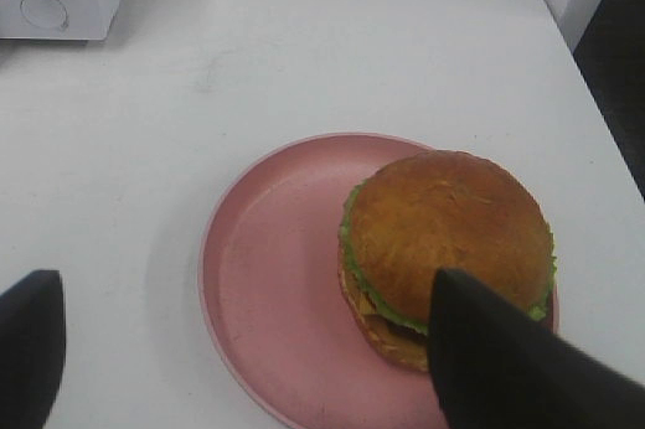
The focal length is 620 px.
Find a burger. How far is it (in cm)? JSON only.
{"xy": [448, 231], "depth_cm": 30.3}
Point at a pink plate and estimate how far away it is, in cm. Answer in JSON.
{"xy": [267, 288], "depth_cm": 38.2}
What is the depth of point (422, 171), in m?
0.329
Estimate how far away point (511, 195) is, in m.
0.313
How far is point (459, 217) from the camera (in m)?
0.306
